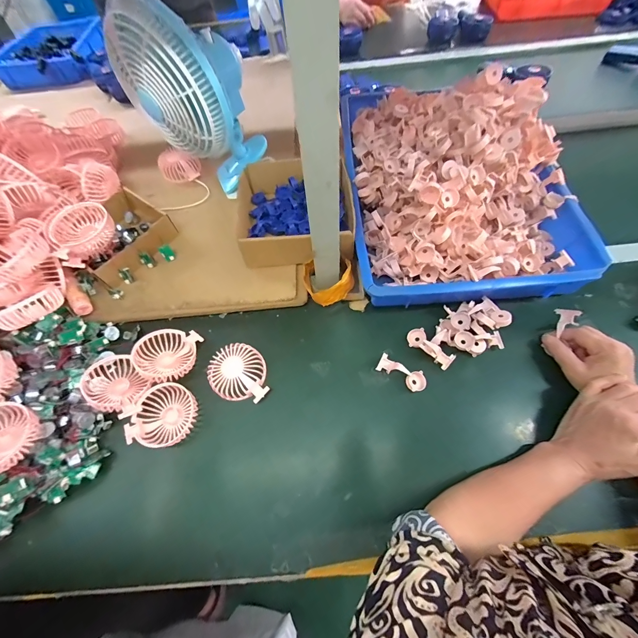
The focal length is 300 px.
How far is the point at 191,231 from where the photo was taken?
1.847 feet

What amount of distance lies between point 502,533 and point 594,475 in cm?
13.6

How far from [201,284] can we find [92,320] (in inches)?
7.67

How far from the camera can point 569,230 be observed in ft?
1.611

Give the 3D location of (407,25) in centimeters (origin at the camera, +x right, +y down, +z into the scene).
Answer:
(34.6, -115.5, 116.3)

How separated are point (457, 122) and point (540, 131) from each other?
12.9cm

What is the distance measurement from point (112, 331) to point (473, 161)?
2.183ft

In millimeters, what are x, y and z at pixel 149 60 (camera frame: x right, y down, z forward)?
(-221, -338, 387)

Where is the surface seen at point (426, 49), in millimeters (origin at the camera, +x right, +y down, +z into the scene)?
(350, -880, 968)

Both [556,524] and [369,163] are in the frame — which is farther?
[369,163]

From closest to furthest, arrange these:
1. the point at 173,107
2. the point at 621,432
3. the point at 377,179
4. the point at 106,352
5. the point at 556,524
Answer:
the point at 621,432, the point at 556,524, the point at 173,107, the point at 106,352, the point at 377,179

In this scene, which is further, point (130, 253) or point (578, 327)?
point (130, 253)

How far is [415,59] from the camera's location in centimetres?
97.0

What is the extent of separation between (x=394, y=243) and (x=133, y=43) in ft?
1.451

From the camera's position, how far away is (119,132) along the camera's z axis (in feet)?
2.414

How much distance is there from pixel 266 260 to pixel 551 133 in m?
0.492

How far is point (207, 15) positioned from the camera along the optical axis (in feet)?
3.468

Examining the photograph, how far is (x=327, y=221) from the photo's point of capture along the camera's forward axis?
371 mm

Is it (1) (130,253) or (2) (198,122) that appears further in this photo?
(1) (130,253)

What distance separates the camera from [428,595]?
0.228m

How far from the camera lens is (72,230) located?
505 mm

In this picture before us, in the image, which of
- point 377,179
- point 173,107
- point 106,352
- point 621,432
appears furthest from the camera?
point 377,179

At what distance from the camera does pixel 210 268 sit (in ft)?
1.782
